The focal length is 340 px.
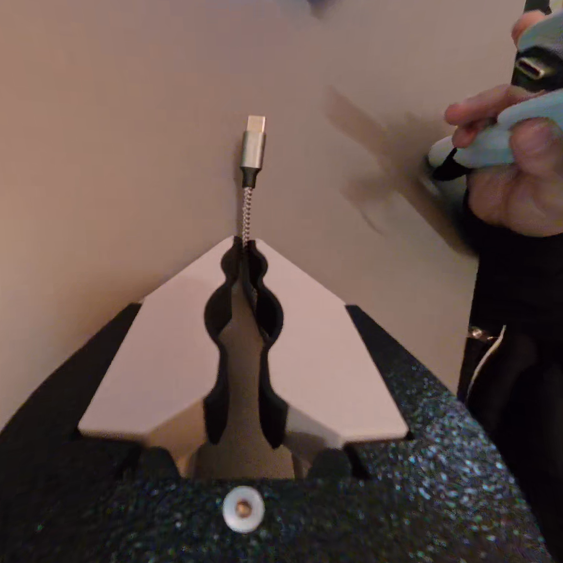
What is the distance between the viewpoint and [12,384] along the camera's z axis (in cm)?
9.8

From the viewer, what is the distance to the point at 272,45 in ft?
0.589

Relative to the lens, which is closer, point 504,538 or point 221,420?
point 504,538

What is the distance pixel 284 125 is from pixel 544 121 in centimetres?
11.6

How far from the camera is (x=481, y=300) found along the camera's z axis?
0.345 meters

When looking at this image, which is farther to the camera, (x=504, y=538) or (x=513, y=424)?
(x=513, y=424)

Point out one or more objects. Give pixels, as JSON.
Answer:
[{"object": "braided usb-c cable", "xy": [247, 212]}]

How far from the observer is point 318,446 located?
0.225 feet

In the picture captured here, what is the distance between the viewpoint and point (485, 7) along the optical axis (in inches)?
14.37

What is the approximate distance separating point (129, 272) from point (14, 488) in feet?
0.268

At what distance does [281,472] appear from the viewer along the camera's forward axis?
0.156 m

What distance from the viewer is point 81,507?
0.048 meters

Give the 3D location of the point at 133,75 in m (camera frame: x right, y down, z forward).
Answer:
(-0.061, -0.084, 0.131)

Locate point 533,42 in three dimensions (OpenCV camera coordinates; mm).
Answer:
(117, -113, 171)

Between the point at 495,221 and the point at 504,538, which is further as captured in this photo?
the point at 495,221

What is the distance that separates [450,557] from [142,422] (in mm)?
53

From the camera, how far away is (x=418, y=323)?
0.768ft

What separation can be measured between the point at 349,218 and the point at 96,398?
16.8 centimetres
